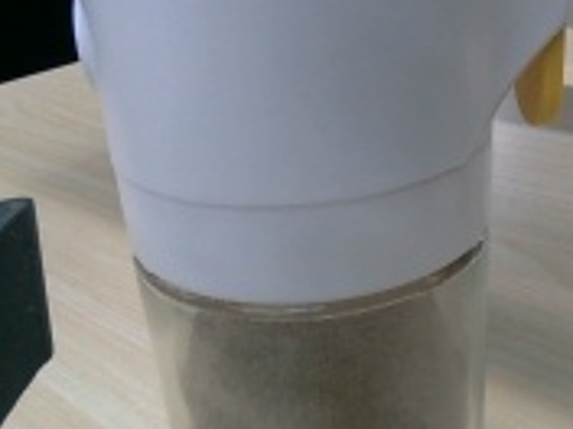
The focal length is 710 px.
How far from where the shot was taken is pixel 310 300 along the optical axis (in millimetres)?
117

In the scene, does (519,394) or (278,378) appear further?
(519,394)

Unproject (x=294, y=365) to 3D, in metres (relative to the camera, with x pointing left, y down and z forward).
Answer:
(-0.002, 0.026, 0.124)

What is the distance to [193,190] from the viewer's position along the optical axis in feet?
0.362

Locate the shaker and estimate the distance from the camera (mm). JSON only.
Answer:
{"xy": [323, 271], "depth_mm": 114}

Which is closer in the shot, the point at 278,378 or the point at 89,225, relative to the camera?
the point at 278,378

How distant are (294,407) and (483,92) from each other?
0.212ft

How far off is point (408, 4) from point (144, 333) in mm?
238

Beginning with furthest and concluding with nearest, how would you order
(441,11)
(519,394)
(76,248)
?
(76,248) > (519,394) > (441,11)

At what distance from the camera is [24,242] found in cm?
9.1

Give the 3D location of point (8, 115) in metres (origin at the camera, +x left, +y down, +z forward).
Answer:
(0.233, -0.084, 0.601)

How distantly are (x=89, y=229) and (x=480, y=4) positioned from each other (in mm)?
324

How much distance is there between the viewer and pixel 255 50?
9.5cm

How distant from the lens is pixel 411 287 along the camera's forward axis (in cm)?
11.9

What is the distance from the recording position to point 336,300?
4.60 inches

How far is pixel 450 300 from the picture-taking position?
12.7cm

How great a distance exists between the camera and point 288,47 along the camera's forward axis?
9.5 centimetres
